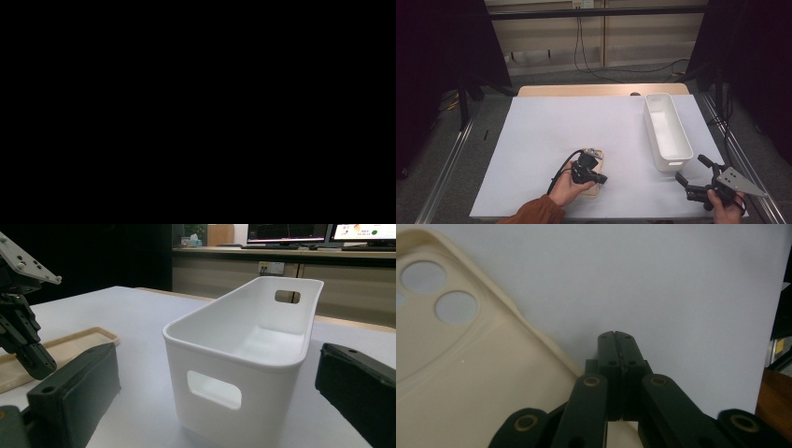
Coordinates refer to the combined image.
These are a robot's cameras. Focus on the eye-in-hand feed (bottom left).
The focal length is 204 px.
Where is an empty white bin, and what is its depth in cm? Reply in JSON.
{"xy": [243, 350], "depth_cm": 30.7}
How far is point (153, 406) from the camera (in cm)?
21.0
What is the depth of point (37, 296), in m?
1.22
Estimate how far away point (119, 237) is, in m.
1.53
